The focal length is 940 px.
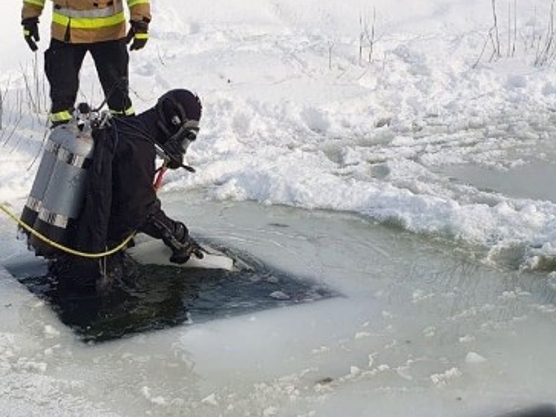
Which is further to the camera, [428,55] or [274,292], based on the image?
[428,55]

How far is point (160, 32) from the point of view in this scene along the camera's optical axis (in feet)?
31.8

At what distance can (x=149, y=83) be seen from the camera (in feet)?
26.4

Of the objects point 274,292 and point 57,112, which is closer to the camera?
point 274,292

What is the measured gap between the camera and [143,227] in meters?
4.36

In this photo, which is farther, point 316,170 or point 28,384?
point 316,170

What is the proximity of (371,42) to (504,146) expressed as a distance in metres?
2.67

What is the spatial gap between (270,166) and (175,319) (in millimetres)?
2307

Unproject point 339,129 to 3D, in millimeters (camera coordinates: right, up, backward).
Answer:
(454, 597, -7304)

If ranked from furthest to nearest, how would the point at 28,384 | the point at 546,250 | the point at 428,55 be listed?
1. the point at 428,55
2. the point at 546,250
3. the point at 28,384

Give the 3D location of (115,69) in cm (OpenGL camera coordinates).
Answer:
(-104, 89, -598)

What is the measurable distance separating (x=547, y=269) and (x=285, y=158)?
2240 millimetres

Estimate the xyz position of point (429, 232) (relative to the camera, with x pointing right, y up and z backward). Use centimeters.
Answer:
(78, -13, -506)

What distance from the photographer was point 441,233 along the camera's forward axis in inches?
199

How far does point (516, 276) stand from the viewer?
14.7 feet

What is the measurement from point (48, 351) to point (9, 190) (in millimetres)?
2169

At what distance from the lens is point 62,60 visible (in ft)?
19.0

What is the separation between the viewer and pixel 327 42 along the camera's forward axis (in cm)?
971

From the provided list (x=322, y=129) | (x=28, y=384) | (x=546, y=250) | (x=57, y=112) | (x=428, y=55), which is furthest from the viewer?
(x=428, y=55)

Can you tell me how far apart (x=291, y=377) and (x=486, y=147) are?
3964 millimetres

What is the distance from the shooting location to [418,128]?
7601 mm

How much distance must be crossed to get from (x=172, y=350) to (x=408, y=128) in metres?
4.34

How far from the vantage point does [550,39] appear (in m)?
10.1
